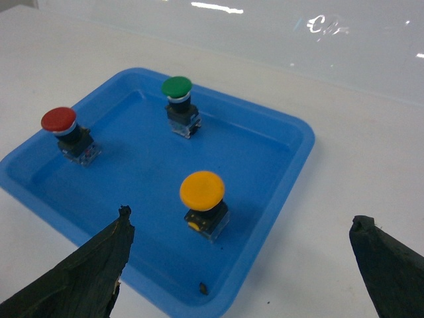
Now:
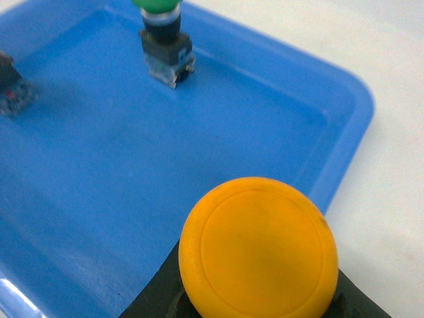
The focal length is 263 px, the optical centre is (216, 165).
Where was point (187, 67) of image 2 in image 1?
[196, 125]
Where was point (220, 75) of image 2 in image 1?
[218, 127]
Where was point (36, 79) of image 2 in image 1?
[99, 140]
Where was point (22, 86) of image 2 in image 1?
[93, 146]
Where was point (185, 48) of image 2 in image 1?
[194, 114]
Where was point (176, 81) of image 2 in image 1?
[190, 134]
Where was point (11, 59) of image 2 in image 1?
[89, 130]
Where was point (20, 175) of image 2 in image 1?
[95, 199]
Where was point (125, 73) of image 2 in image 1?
[155, 131]
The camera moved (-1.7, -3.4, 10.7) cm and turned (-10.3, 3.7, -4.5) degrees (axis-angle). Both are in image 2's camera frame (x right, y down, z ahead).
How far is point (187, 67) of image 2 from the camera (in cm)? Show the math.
In image 1: (196, 125)
Lens distortion: small
Corrected for the turn = (196, 125) rotated by (10.3, -3.7, 4.5) degrees = (183, 72)
Disparity in y = 72 − 67 = 5 px, too small to triangulate
Depth ≈ 23.1 cm
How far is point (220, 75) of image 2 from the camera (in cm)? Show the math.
In image 1: (218, 127)
Lens distortion: small
Corrected for the turn = (218, 127) rotated by (10.3, -3.7, 4.5) degrees = (206, 76)
Disparity in x = 206 − 220 = -14 px
Pixels from centre = 206 − 216 = -10 px
Depth = (focal length × move right − pixels from centre × move ahead) / disparity = (263 × (-1.7) − (-10) × 10.7) / (-14) = (-447.1 − (-107)) / (-14) = -340.1 / (-14) = 24.3 cm
